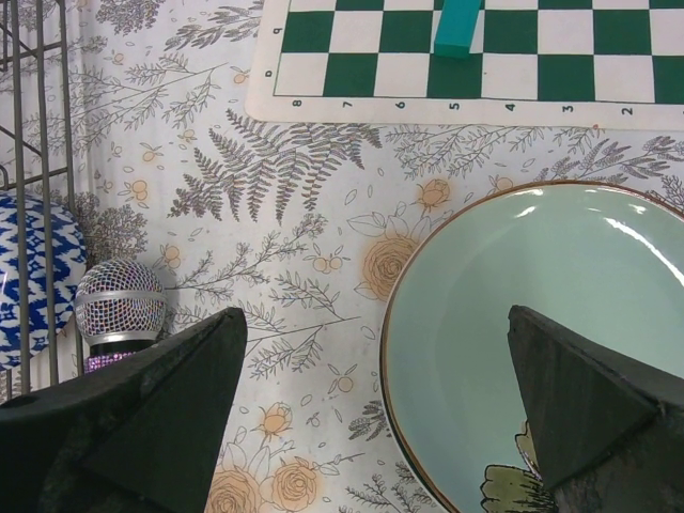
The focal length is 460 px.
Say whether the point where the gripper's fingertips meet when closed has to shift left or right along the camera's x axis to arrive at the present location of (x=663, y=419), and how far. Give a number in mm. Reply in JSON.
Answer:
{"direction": "right", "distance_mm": 37}

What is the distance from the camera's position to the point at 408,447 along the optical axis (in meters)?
0.236

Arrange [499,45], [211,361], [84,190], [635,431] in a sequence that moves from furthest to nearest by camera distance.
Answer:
1. [84,190]
2. [499,45]
3. [211,361]
4. [635,431]

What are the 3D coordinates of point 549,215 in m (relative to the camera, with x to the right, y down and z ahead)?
(0.123, -0.024, 0.265)

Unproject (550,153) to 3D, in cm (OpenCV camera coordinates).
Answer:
(13.6, -6.7, 29.0)

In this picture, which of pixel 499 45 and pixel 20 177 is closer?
pixel 20 177

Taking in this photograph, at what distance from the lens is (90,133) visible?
0.368 metres

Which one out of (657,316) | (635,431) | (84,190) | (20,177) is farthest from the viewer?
(84,190)

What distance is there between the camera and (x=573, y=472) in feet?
0.314

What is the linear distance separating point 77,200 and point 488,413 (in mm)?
321

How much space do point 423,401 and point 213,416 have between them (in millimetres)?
156

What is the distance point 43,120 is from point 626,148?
40.6 cm

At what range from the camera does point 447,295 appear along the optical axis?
273mm

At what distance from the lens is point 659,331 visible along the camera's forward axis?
24.9 centimetres

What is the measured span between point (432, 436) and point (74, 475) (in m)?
0.203

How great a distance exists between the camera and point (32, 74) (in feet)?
1.303

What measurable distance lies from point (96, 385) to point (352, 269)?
0.216 m

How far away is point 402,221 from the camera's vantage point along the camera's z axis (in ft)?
0.979

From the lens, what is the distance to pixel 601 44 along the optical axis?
0.302 metres

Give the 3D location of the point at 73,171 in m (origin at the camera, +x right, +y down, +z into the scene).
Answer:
(-0.201, -0.064, 0.362)

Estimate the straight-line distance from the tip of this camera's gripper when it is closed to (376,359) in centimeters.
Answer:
13.7

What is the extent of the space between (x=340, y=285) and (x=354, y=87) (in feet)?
0.474

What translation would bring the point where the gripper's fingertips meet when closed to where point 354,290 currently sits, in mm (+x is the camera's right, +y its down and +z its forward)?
(-3, 1, 144)

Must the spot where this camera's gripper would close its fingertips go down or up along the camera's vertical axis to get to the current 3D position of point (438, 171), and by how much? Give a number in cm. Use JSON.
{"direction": "up", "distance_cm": 7.6}

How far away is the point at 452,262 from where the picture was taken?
0.875ft

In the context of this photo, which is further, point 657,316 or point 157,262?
point 157,262

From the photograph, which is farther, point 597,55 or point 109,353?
point 597,55
